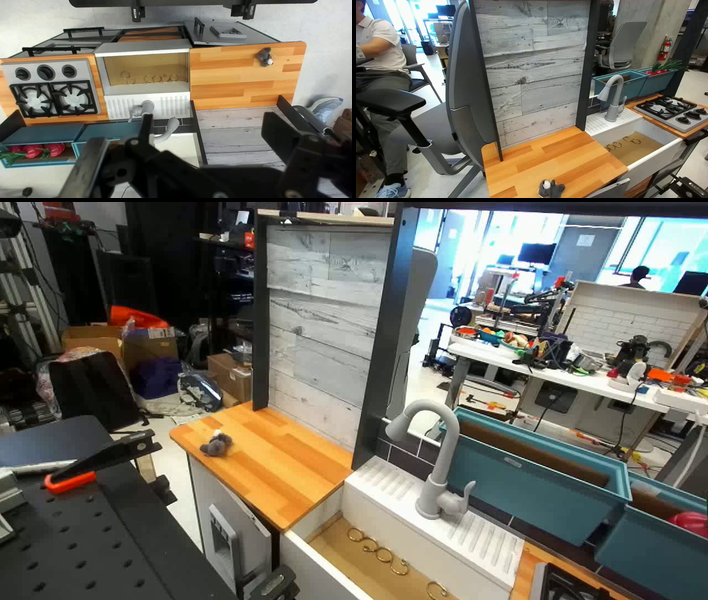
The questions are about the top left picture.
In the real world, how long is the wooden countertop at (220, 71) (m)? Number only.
0.426

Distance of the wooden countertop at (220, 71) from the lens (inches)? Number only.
30.2

